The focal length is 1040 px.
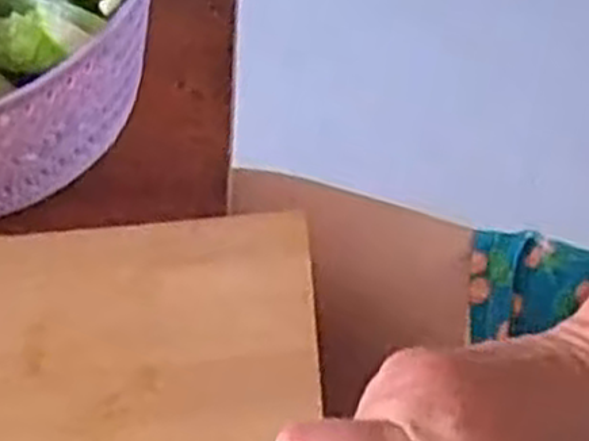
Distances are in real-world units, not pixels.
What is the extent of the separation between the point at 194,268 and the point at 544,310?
15.7 cm

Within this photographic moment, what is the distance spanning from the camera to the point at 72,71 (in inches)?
16.11

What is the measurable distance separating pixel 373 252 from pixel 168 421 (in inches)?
5.50

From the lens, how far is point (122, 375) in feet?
1.308

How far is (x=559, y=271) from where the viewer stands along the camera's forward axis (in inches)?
18.57

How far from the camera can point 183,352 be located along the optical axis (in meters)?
0.404

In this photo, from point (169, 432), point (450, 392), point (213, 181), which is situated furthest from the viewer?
point (213, 181)

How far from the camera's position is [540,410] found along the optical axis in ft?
0.936

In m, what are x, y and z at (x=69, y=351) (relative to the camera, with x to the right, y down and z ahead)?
(-0.086, 0.049, 0.404)

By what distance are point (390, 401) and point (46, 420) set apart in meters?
0.157

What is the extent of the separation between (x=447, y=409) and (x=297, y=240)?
0.157m

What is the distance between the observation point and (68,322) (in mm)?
410

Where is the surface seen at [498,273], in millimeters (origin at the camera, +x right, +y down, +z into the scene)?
(91, 23, 470)

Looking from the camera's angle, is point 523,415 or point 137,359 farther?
point 137,359

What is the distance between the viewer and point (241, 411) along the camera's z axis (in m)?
0.389

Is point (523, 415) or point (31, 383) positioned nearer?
point (523, 415)

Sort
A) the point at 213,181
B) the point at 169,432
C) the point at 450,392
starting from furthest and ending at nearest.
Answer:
the point at 213,181 > the point at 169,432 > the point at 450,392

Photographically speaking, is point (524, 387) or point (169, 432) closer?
point (524, 387)

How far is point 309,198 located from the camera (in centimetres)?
50.2

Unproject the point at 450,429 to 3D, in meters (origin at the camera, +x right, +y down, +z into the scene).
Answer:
(0.039, 0.052, 0.272)

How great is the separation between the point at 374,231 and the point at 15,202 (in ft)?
0.541

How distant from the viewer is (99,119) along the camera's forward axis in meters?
0.460
